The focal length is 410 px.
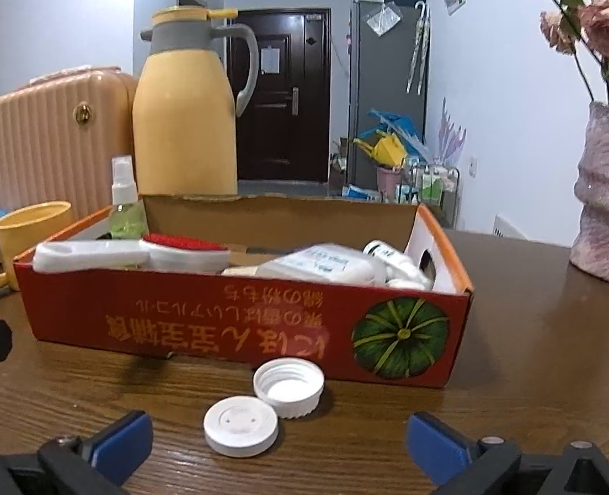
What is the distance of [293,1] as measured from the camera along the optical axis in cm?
400.5

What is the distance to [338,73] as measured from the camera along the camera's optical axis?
4.209 metres

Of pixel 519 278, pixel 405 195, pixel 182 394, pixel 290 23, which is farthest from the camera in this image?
pixel 290 23

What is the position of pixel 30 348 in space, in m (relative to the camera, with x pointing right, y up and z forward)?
(-0.221, -0.073, 0.270)

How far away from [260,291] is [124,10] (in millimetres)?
2900

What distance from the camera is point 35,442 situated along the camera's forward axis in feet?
0.591

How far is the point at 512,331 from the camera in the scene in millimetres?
323

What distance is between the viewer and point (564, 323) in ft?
1.121

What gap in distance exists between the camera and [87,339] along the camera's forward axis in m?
0.269

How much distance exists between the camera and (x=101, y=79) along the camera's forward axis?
1.500ft

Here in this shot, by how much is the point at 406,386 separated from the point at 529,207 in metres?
1.161

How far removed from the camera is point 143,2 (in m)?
2.417

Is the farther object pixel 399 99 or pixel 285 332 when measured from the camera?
pixel 399 99

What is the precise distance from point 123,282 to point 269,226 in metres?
0.232

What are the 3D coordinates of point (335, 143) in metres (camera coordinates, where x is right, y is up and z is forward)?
(0.341, 1.158, 4.440)

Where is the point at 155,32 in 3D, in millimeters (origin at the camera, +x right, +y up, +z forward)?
(-185, 289, 461)

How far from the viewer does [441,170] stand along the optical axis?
192.0 centimetres

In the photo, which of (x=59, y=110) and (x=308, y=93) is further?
(x=308, y=93)

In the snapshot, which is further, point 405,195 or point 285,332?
point 405,195

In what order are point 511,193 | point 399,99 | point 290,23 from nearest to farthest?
point 511,193 < point 399,99 < point 290,23

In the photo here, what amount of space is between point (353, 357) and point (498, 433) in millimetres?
103

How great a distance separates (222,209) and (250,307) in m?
0.241

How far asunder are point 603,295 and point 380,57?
2739 mm
